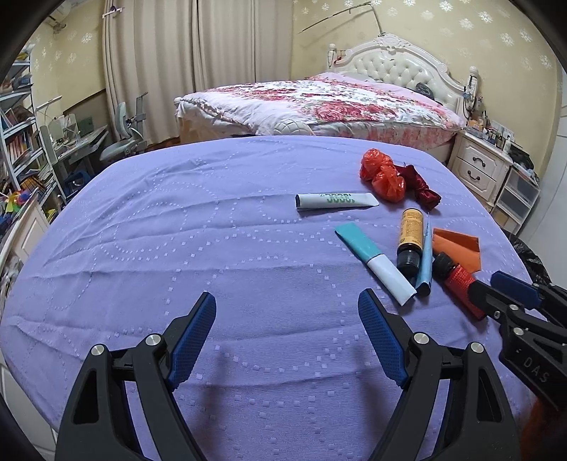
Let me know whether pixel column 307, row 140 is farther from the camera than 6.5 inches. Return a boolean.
true
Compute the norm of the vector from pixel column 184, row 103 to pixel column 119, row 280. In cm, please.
around 168.3 centimeters
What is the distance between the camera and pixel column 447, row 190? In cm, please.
around 26.0 centimeters
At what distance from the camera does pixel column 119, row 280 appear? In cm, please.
around 15.3 centimeters
